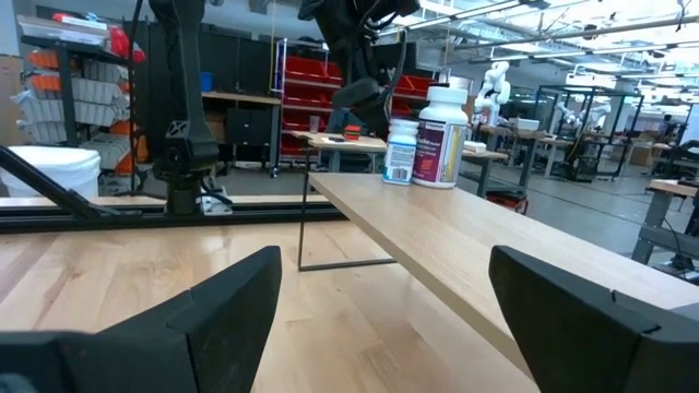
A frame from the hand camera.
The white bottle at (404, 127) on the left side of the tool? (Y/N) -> N.
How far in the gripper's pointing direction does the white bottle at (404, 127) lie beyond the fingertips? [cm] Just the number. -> 35.4
